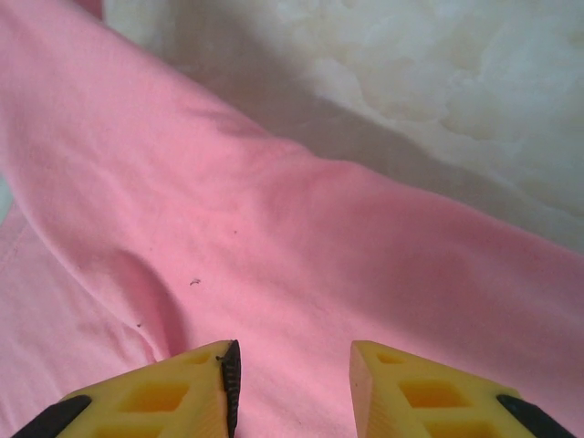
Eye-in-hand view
How much distance separates the camera from the spot at pixel (7, 241)? No need to be exact.
=> 24 cm.
If you measured from the camera, would the spot at pixel (460, 27) or the spot at pixel (128, 158) be closer?
=> The spot at pixel (460, 27).
If you measured straight from the spot at pixel (128, 158) to the spot at pixel (161, 204) with a ruler, what would you get? No need to be exact.
=> 3 cm.
The spot at pixel (512, 351) or the spot at pixel (161, 204): which one is farther away from the camera?
=> The spot at pixel (161, 204).
